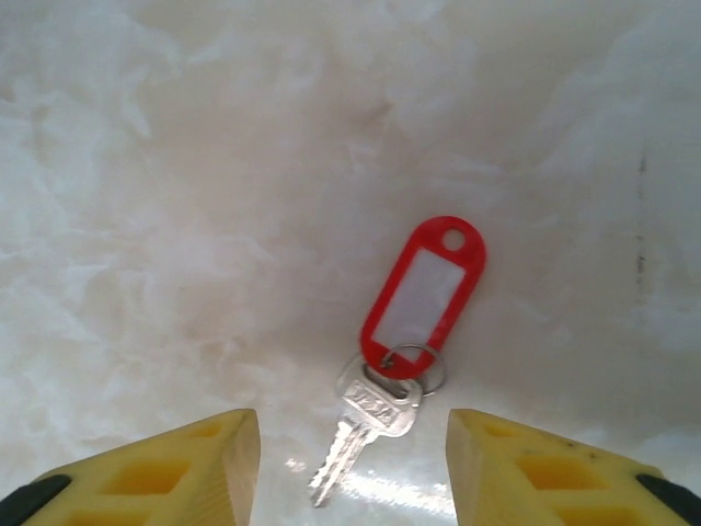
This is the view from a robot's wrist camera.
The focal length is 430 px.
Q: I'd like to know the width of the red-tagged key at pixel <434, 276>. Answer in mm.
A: around 22 mm
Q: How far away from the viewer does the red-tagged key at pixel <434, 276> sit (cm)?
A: around 12.1 cm
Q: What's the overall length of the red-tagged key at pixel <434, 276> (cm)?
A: around 4.9 cm
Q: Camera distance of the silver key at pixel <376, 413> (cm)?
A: around 12.8 cm
